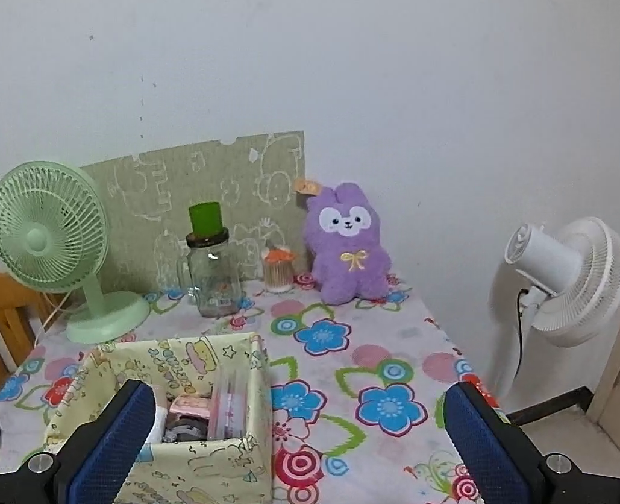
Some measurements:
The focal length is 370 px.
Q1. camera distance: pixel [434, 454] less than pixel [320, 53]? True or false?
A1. true

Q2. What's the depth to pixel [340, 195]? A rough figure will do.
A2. 0.68 meters

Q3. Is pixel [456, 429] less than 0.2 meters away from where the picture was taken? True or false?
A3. true

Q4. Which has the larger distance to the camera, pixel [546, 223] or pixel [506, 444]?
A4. pixel [546, 223]

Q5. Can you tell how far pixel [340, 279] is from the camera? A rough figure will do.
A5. 0.61 meters

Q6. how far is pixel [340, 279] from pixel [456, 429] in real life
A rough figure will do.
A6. 0.51 meters

